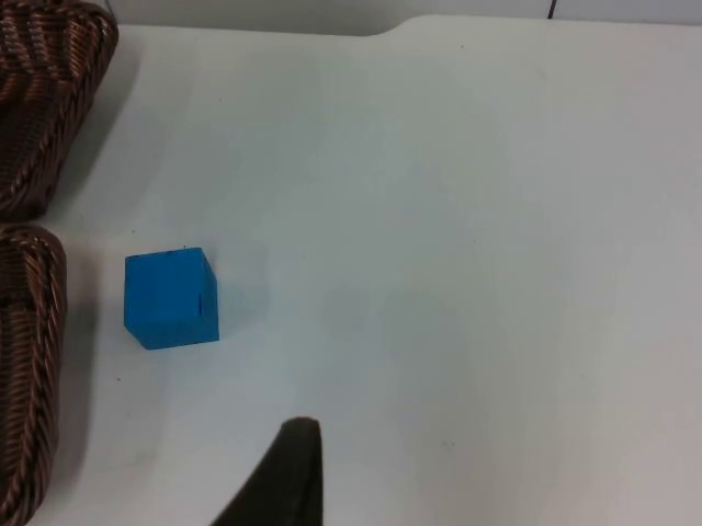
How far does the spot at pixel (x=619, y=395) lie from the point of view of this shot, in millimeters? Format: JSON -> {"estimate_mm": 435}
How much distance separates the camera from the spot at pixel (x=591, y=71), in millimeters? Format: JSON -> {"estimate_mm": 554}
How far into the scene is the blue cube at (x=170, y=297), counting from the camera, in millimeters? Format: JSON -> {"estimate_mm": 423}
